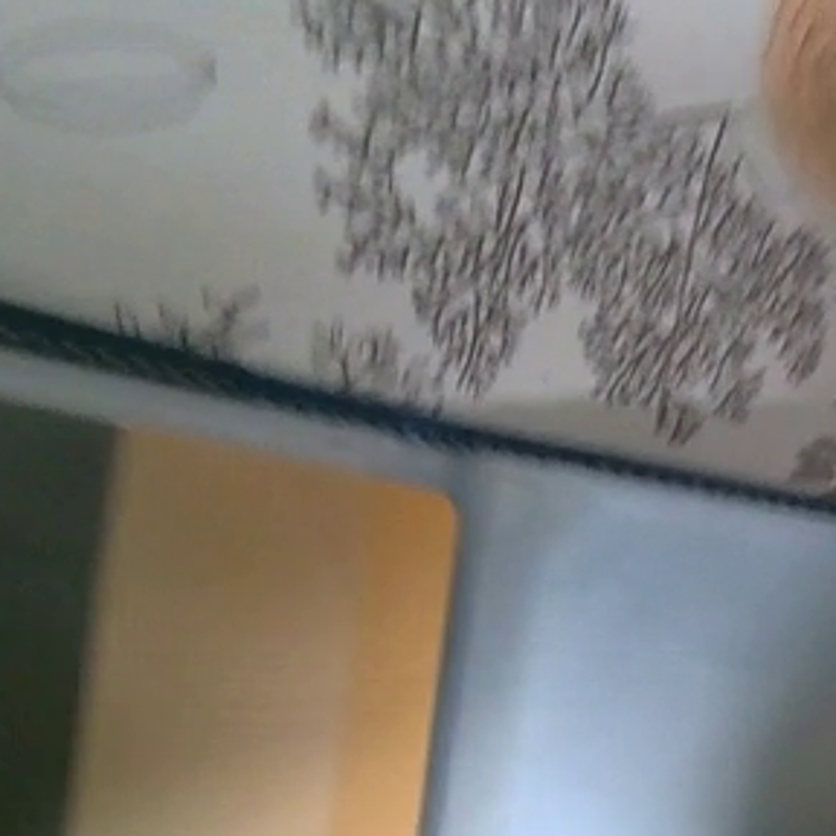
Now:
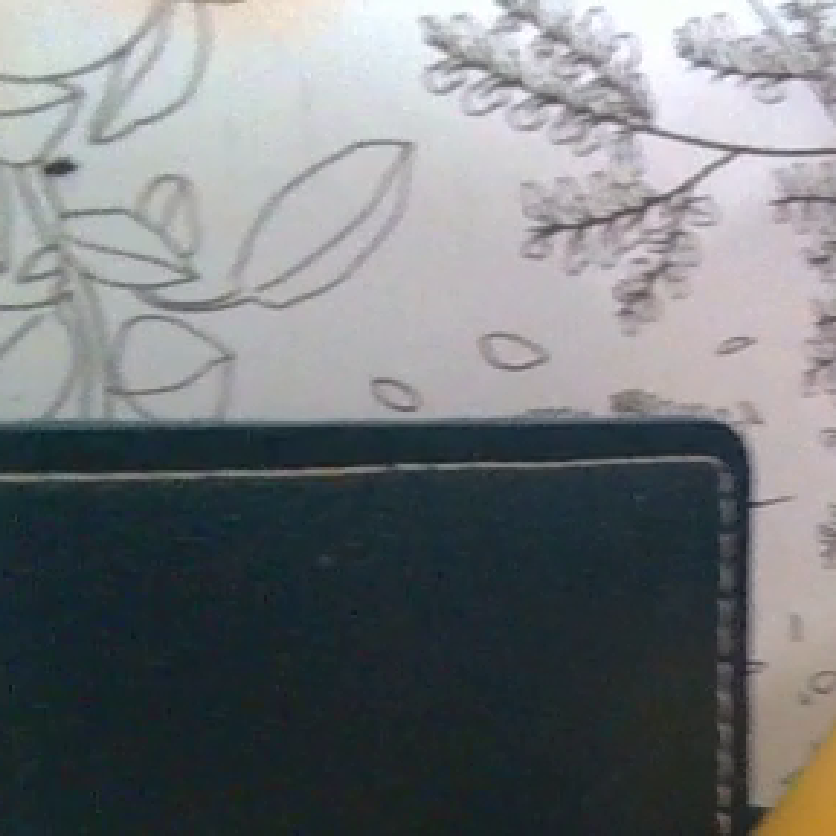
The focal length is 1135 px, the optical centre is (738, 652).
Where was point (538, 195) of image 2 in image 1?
out of view
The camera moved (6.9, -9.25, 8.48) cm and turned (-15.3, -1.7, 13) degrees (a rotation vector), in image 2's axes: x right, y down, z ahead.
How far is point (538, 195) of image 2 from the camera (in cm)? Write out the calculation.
In image 1: out of view, so can't triangulate
Depth: about 11.0 cm
